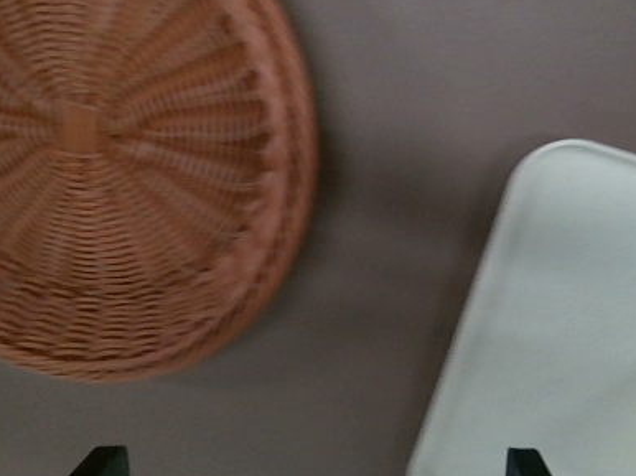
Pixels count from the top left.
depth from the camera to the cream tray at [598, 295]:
37.2 cm
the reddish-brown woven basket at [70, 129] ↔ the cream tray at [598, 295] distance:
33.4 cm
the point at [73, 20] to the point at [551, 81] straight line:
27.3 cm
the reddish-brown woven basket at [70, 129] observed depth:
39.8 cm
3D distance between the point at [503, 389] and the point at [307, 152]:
20.1 cm
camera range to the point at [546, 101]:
35.1 cm
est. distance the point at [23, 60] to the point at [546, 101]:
30.5 cm
